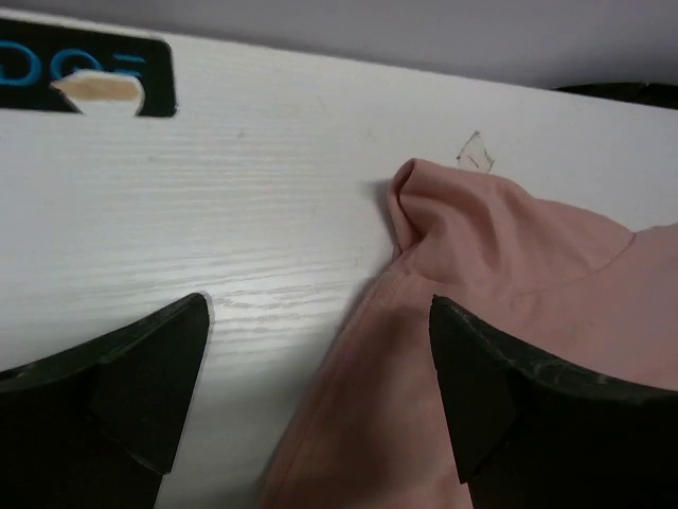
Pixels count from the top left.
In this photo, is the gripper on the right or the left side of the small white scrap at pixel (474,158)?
Left
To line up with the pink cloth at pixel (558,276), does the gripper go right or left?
Right
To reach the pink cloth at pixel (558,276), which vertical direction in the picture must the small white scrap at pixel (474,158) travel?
Down
